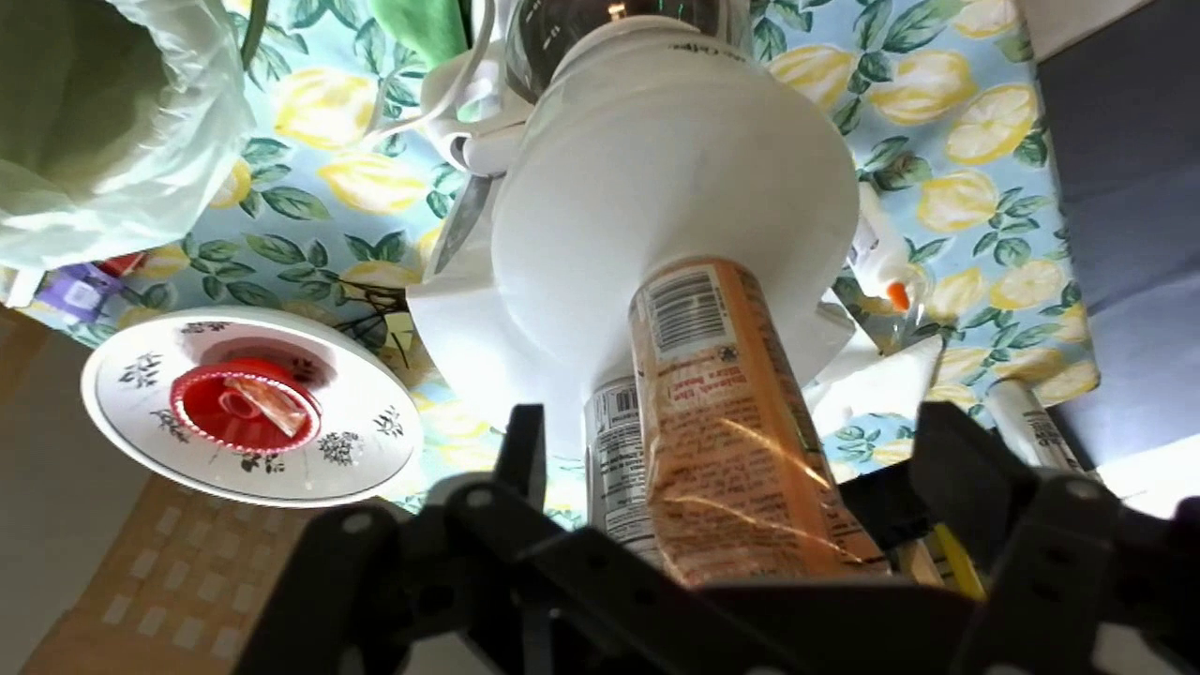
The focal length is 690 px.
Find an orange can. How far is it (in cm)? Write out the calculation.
Pixel: (712, 423)
Endpoints: (646, 479), (804, 406)
Span in the image = √((804 - 646)² + (479 - 406)²) = 174 px
True span ≈ 5.8 cm
Distance = focal length · true span / span in the image = 690 · 5.8 / 174 = 23.0 cm
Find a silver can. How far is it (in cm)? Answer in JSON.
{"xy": [614, 450], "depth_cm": 31.0}
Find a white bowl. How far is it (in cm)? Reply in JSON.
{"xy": [122, 423], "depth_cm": 72.3}
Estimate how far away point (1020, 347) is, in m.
0.806
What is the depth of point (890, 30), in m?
0.534
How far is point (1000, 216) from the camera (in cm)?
67.0
